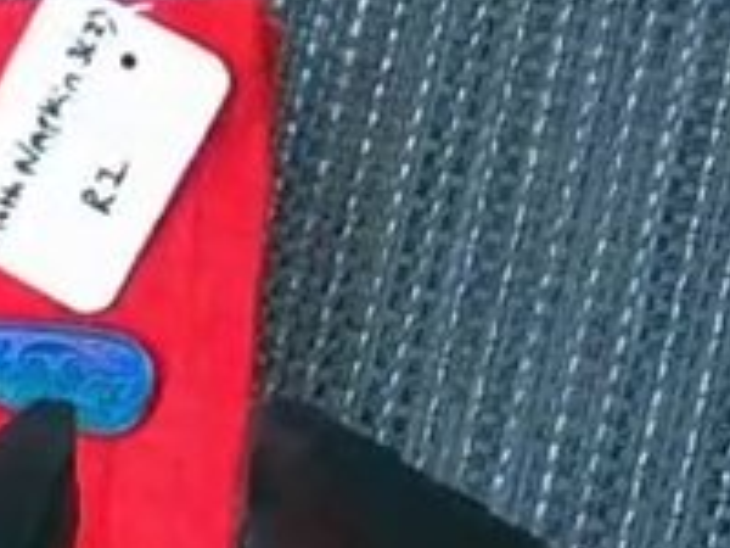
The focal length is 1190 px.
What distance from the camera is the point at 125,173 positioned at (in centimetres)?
20.1

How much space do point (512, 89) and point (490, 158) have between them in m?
0.013

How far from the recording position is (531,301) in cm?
22.5

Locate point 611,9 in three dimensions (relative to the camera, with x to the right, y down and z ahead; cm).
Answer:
(4.2, -4.8, 23.0)

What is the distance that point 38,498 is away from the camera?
0.080m

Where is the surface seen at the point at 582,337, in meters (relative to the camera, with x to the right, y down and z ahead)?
(0.036, 0.011, 0.225)

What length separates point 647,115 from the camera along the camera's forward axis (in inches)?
9.03

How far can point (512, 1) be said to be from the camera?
229 mm

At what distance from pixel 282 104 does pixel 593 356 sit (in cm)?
7.1

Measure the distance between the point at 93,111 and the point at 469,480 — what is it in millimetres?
93

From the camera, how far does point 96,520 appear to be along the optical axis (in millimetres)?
200

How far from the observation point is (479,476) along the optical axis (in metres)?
0.222

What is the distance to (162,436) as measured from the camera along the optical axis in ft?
0.666

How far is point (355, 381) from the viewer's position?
220 millimetres

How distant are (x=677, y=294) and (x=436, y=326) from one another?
4.2 cm

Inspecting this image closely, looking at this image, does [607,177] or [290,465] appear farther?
[607,177]

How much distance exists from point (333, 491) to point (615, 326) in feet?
0.478

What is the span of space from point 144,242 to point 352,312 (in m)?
0.041

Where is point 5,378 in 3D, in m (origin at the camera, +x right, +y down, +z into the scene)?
(-0.063, 0.019, 0.201)
